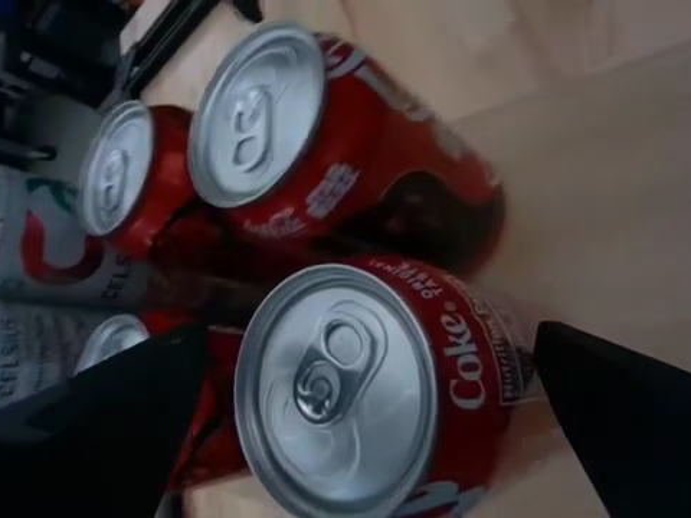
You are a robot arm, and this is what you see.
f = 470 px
Prompt: From the camera's view, which side of the silver can seen at column 16, row 251 should I push, left or right, to slide it away from the red Coca-Cola can seen at column 339, row 174?
Response: right

Prompt: Suppose the image were accidentally flipped horizontally. Would the silver can seen at column 16, row 251 then show up to the left or right of the red Coca-Cola can seen at column 339, row 174?
Response: right

Prompt: Which of the silver can seen at column 16, row 251 or the red Coca-Cola can seen at column 339, row 174 could the wrist camera touch with a shorter straight move?
Response: the red Coca-Cola can

